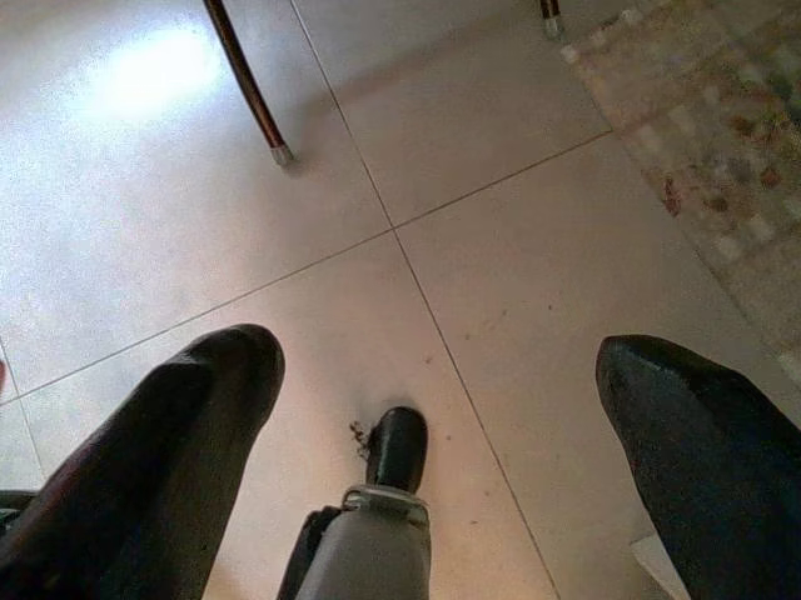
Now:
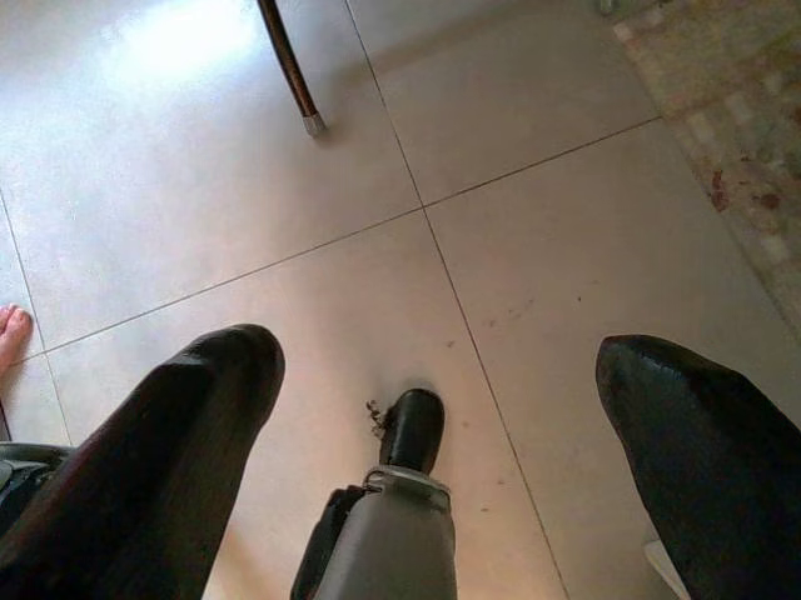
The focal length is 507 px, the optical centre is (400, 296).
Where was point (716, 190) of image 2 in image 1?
[669, 197]
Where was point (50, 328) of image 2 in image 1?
[23, 372]
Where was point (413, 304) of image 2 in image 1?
[390, 323]
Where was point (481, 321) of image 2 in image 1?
[457, 336]
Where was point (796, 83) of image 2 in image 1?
[732, 94]
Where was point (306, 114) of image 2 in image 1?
[273, 145]
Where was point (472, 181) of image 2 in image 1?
[439, 201]
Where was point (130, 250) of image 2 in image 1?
[103, 289]
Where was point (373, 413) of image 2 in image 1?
[357, 434]
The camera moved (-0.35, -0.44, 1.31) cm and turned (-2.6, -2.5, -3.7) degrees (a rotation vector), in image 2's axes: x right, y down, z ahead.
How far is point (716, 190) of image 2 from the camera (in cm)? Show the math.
In image 1: (669, 197)
Lens distortion: small
With the camera's turn undone = (669, 197) rotated by (2.6, 2.5, 3.7) degrees = (708, 189)
Parallax in x = 708 - 716 = -8 px, too small to triangulate
Depth by eye ≈ 65.0 cm
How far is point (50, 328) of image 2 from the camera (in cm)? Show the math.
In image 1: (23, 372)
Lens distortion: small
With the camera's turn undone = (23, 372) rotated by (2.6, 2.5, 3.7) degrees = (55, 324)
Parallax in x = 55 - 50 = 5 px, too small to triangulate
Depth by eye ≈ 72.7 cm
